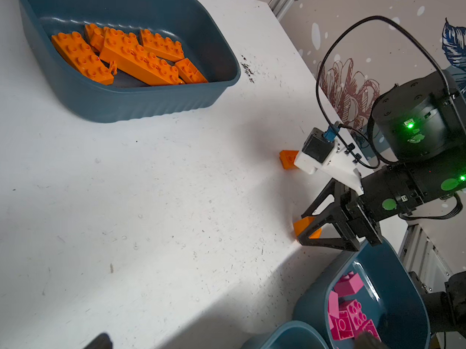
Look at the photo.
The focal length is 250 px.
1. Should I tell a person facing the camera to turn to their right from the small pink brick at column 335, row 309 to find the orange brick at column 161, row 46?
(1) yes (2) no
1
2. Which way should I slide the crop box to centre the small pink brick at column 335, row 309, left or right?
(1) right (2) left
1
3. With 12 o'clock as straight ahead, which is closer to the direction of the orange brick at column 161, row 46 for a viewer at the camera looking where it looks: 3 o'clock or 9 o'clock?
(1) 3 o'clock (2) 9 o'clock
2
